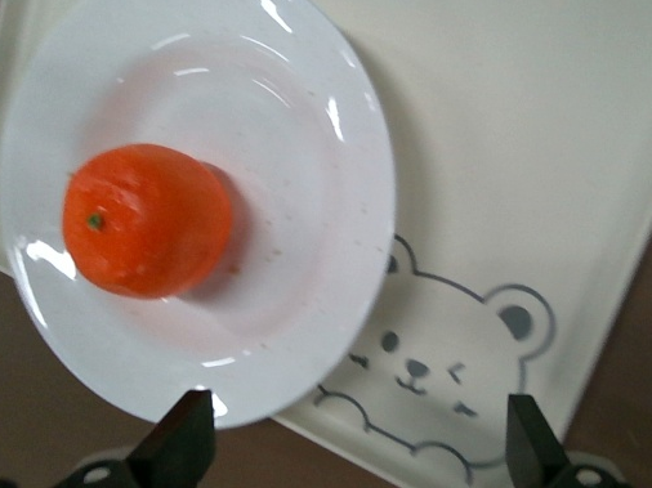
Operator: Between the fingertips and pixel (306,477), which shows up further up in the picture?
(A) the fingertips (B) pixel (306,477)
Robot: A
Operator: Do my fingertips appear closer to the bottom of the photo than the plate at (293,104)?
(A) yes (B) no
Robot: A
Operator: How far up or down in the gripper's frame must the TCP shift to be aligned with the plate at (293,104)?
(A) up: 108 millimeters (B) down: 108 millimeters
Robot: A
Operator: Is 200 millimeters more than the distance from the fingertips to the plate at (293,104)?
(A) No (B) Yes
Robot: B
